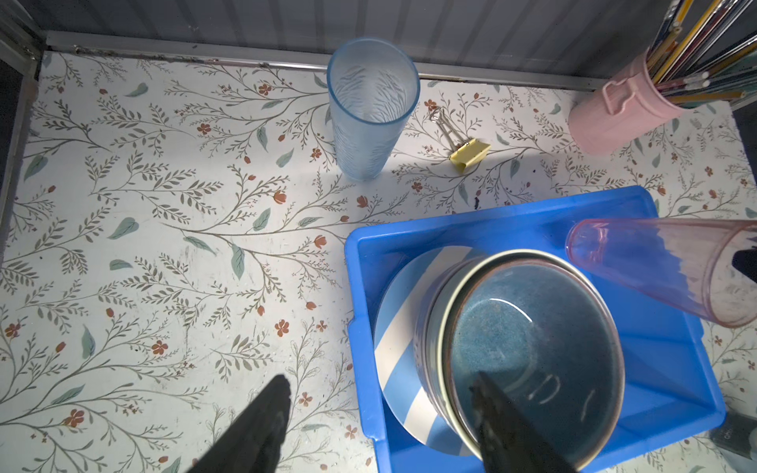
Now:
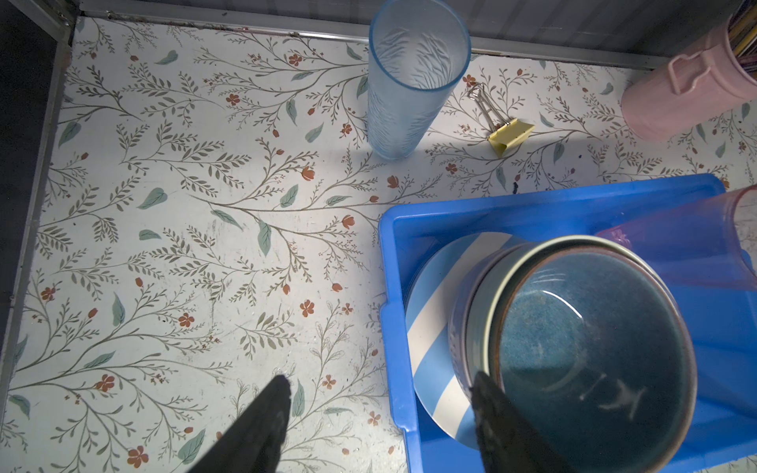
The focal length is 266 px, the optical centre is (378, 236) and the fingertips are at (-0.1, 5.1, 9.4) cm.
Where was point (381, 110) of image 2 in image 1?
[344, 139]
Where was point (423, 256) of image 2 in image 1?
[392, 271]
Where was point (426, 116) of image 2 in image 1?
[385, 144]
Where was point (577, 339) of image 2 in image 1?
[530, 341]
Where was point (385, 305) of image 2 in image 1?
[352, 322]
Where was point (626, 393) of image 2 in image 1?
[572, 388]
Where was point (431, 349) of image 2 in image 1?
[401, 360]
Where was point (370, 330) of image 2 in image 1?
[345, 345]
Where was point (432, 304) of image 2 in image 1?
[400, 317]
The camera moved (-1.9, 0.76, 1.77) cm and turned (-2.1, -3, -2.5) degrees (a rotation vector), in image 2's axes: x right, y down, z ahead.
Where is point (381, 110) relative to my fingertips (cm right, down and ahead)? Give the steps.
In image 1: (344, 139)
Lens distortion: small
Without the rotation = (344, 139) rotated by (2.1, 3, 2.5) degrees = (362, 127)
Disparity in x = 362 - 381 = -19 px
Pixels from centre = 362 - 378 = -16 px
Depth = (focal length · move right - pixels from centre · move ahead) / disparity = (266 · (-1.9) - (-16) · 1.77) / (-19) = (-505.4 - (-28.32)) / (-19) = -477.08 / (-19) = 25.1 cm
Right of the camera ≈ 0.2 cm
Down from the camera ≈ -11.1 cm
Offset = (right, down, depth) - fingertips = (0.2, -11.1, 25.1) - (-0.1, 5.1, 9.4) = (0.3, -16.2, 15.7) cm
Between the fingers? no
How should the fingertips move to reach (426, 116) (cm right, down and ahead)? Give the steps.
In image 1: (385, 144)
Lens distortion: small
Without the rotation = (385, 144) rotated by (2.1, 3, 2.5) degrees = (403, 133)
Disparity in x = 403 - 426 = -23 px
Pixels from centre = 403 - 378 = 25 px
Depth = (focal length · move right - pixels from centre · move ahead) / disparity = (266 · (-1.9) - 25 · 1.77) / (-23) = (-505.4 - 44.25) / (-23) = -549.65 / (-23) = 23.9 cm
Right of the camera ≈ 4.3 cm
Down from the camera ≈ -10.1 cm
Offset = (right, down, depth) - fingertips = (4.3, -10.1, 23.9) - (-0.1, 5.1, 9.4) = (4.4, -15.2, 14.5) cm
Between the fingers? no
